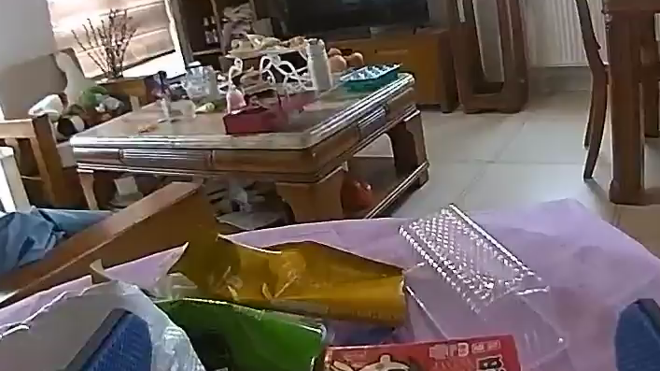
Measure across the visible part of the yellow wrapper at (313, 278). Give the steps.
Real size ≈ 14.1 cm
Opposite edges: (178, 259), (403, 292)
Size in pixels = √((403 - 178)² + (292 - 259)²) = 227 px
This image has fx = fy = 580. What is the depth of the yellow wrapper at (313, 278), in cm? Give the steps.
Distance from the camera = focal length · real size / size in pixels = 580 · 14.1 / 227 = 36.0 cm
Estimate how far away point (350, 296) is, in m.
0.340
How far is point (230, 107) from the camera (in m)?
2.170
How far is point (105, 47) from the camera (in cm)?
381.4
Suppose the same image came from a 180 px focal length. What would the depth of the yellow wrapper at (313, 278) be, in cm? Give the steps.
Distance from the camera = focal length · real size / size in pixels = 180 · 14.1 / 227 = 11.2 cm
